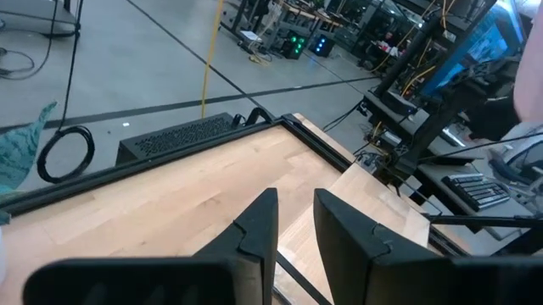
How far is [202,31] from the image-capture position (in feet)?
13.280

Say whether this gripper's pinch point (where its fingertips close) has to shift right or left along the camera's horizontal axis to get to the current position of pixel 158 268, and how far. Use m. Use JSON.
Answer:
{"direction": "left", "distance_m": 0.025}

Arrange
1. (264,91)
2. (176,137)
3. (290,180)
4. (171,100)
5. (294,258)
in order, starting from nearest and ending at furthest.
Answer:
(294,258) → (290,180) → (176,137) → (171,100) → (264,91)

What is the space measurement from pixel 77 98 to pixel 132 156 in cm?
134.3

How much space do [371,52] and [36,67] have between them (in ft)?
15.997

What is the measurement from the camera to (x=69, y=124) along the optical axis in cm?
166.5

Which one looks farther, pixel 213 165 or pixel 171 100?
pixel 171 100

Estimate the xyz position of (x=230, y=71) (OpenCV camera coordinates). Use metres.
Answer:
(-0.553, -1.066, 3.497)

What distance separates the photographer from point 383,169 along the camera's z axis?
816mm

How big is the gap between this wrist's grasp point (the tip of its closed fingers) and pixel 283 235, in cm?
25.8

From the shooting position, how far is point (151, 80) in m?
2.467

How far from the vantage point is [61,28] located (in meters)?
2.274

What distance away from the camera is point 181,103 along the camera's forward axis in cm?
241.8

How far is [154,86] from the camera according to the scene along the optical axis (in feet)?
7.933

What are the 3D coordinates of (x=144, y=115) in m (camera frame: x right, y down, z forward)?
(-0.975, -0.298, 2.064)

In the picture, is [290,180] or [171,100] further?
[171,100]

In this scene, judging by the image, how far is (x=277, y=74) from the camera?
4287 mm

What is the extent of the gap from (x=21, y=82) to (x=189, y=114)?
42.80 inches

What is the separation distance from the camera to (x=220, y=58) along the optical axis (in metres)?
3.675

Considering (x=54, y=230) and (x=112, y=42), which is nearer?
(x=54, y=230)

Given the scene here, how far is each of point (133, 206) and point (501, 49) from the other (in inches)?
59.60

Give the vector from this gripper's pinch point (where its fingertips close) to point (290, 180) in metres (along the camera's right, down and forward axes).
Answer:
(0.034, 0.048, 0.604)

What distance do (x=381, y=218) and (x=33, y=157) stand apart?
0.495 meters

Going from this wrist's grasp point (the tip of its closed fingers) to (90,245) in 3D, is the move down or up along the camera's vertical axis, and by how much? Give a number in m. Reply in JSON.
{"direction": "down", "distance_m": 0.106}

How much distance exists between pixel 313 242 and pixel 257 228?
1.033 feet

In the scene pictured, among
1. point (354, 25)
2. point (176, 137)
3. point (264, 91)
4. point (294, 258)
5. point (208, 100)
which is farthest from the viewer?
point (354, 25)

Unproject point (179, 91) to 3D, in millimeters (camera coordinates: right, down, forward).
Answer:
(-880, -590, 2554)
